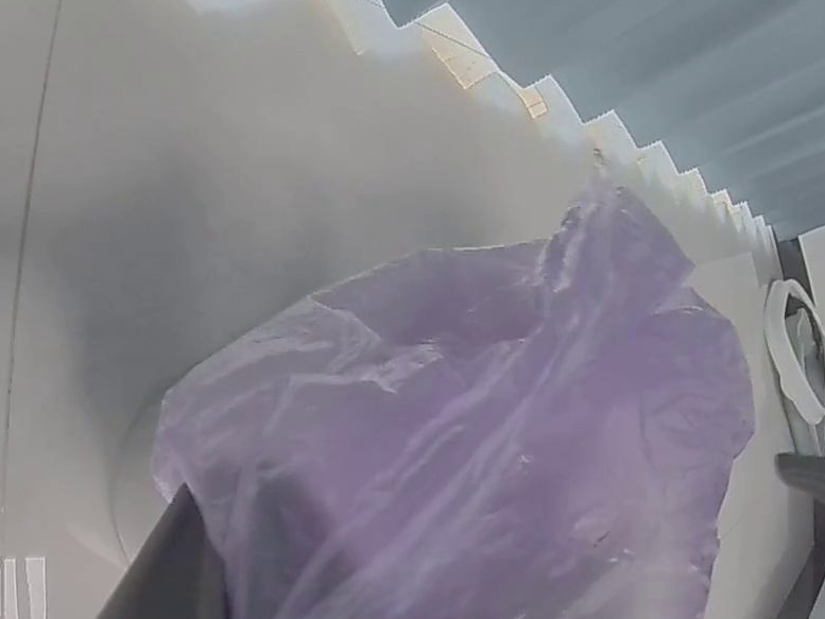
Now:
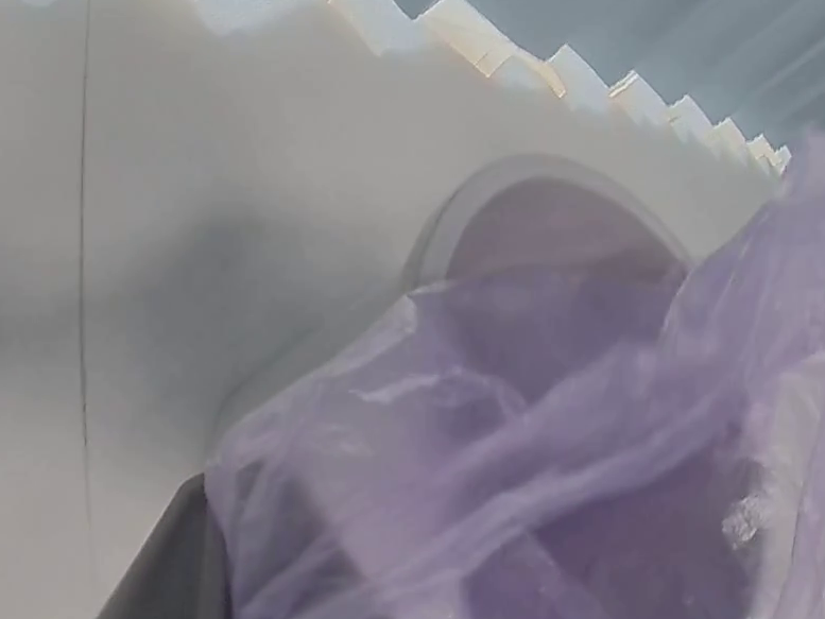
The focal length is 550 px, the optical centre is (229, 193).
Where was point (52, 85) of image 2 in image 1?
[15, 53]
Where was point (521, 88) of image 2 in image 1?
[497, 108]
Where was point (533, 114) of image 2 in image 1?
[503, 138]
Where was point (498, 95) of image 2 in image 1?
[472, 114]
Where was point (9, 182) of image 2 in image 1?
out of view
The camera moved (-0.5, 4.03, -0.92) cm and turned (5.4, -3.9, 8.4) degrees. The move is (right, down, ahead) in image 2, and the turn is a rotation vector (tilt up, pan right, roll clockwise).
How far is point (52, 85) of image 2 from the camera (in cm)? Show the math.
In image 1: (15, 53)
Lens distortion: too large to triangulate
Depth ~ 41.5 cm
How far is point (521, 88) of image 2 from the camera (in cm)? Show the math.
In image 1: (497, 108)
Lens distortion: too large to triangulate
Depth ~ 67.4 cm
